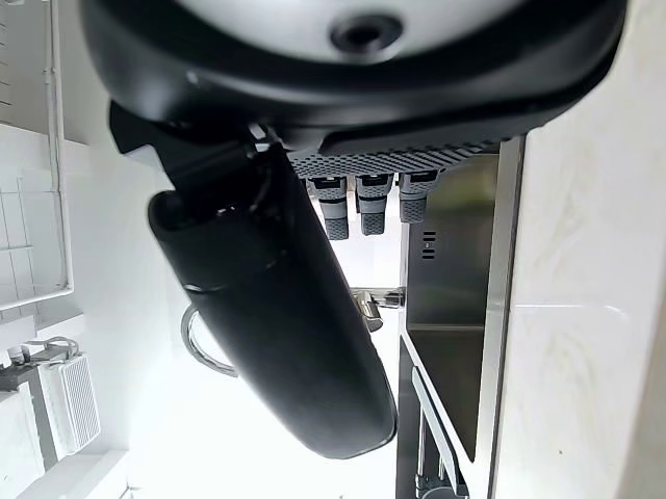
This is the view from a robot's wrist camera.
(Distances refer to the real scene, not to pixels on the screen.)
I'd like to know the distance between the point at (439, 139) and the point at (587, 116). 0.130m
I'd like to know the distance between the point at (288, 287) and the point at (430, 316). 0.485m
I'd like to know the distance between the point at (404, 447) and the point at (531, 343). 0.519m
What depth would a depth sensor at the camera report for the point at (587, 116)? 0.141m
